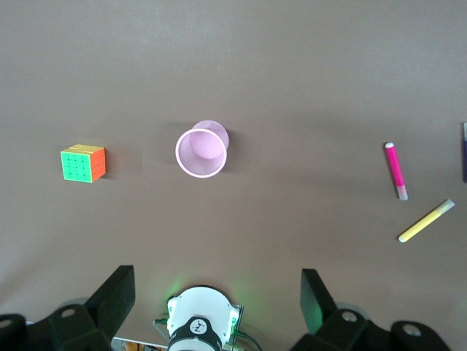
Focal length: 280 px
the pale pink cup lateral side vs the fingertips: Left
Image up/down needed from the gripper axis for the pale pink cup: Up
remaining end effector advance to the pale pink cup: 17.0 inches
